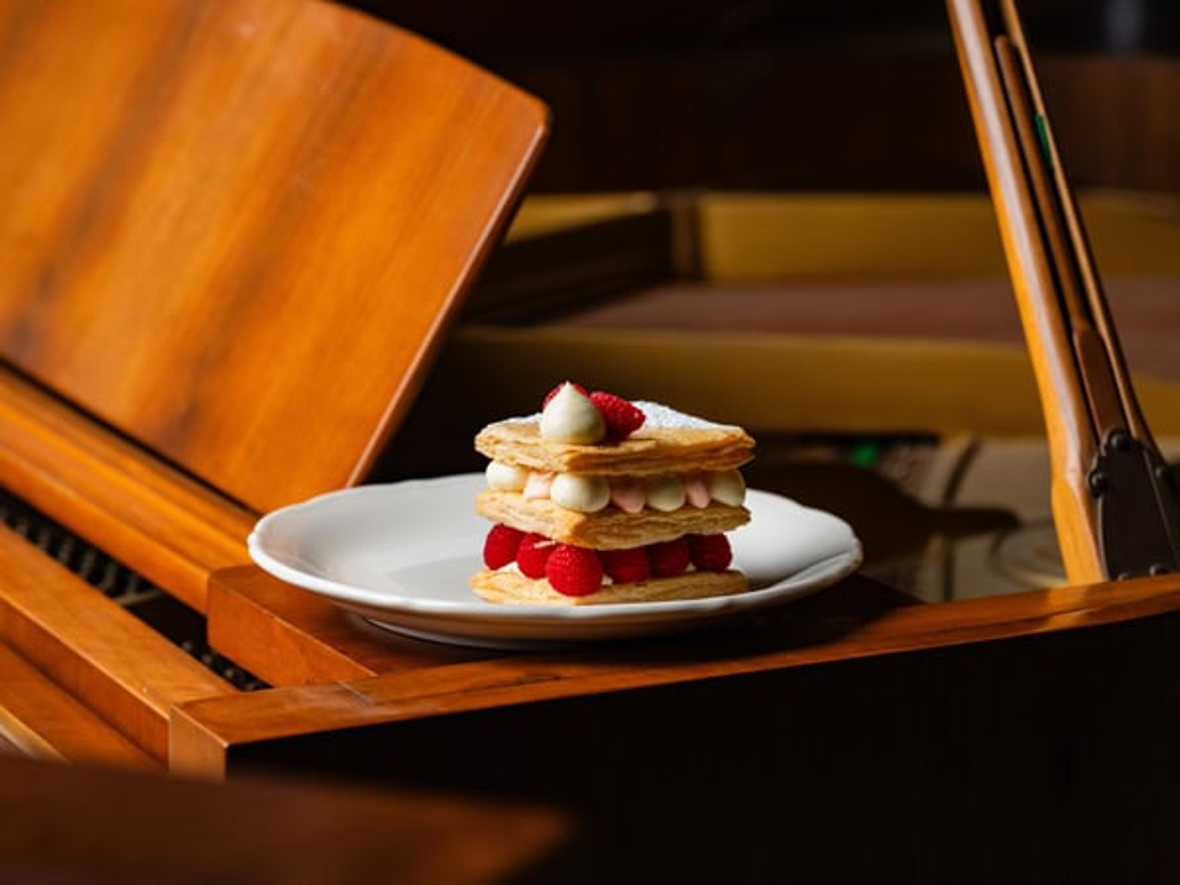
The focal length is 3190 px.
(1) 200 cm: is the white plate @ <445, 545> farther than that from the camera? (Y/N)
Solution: N
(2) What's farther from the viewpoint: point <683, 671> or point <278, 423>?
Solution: point <278, 423>
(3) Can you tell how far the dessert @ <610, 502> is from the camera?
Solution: 112.2 cm
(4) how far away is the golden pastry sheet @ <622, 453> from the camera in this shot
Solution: 111.3 cm
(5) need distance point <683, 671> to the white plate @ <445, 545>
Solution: 18.4 cm
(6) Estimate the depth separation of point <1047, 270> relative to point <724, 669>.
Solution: 23.7 cm
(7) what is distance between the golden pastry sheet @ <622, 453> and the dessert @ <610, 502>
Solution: 2.0 cm
